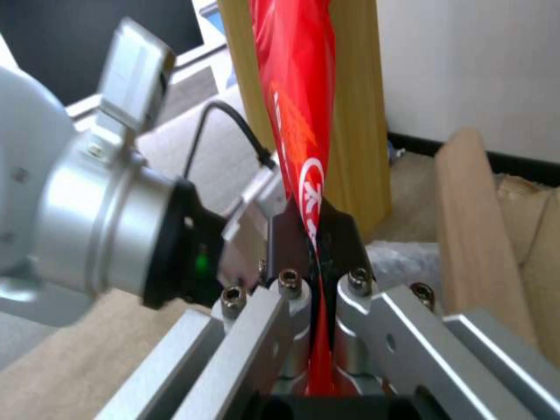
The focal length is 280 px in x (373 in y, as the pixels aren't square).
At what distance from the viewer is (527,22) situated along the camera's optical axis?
71.1cm

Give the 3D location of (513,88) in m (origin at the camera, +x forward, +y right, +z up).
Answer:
(0.789, 0.653, 0.257)

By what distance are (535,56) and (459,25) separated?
0.207 meters

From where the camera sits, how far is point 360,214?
85.8 centimetres

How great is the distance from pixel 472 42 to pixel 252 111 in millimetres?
700

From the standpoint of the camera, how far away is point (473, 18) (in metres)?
0.804

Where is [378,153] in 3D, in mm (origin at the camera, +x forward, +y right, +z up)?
(847, 291, 128)

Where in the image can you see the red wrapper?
[297,100]

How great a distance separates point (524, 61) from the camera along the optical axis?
29.36 inches

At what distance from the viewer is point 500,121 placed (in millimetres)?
846

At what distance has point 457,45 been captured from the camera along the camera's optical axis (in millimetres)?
868

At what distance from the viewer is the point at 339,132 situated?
2.402 ft

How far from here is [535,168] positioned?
810mm
